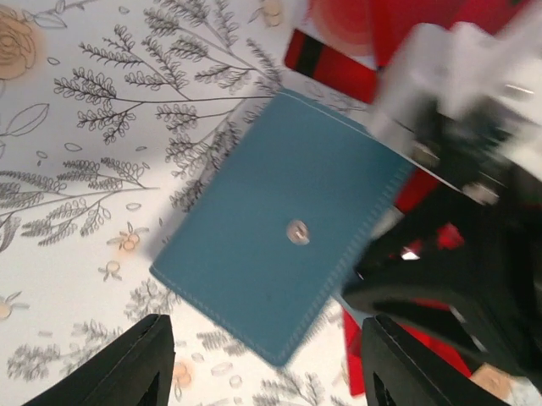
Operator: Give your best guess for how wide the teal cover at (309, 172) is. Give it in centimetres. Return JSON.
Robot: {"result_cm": 7.1}
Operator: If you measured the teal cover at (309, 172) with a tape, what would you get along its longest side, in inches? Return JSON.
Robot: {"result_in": 4.1}
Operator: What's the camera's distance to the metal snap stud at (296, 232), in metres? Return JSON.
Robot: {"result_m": 0.153}
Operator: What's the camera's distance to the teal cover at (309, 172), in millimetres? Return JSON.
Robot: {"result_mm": 156}
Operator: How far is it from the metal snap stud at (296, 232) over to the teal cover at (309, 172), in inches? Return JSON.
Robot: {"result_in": 1.0}
